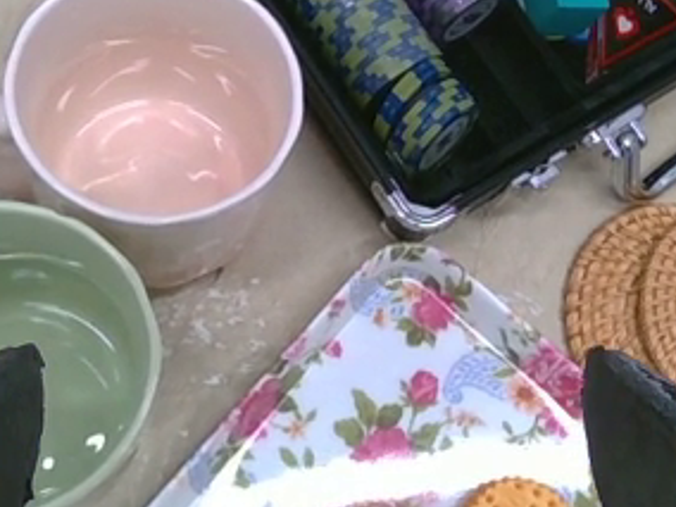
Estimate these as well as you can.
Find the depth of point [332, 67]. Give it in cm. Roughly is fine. 36
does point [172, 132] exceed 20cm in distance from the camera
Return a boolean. True
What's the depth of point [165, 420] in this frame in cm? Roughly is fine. 34
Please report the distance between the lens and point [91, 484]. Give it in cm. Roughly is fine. 24
